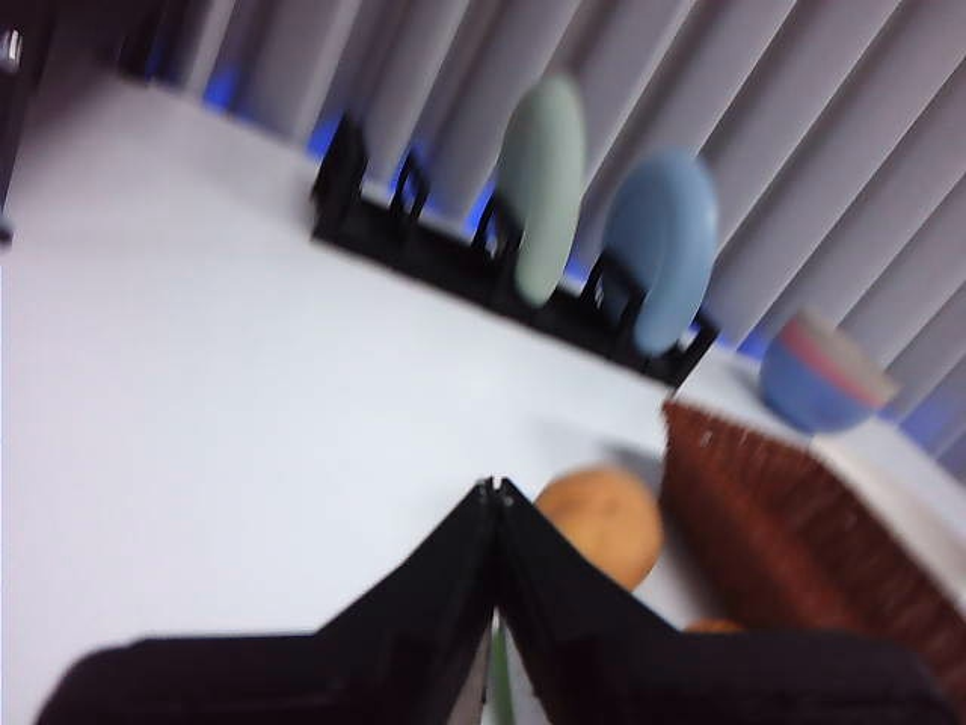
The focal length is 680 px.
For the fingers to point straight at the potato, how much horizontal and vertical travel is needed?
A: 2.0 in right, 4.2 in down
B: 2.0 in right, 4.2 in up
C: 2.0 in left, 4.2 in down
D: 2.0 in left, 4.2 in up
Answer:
A
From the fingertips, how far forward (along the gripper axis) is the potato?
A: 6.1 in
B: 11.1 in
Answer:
A
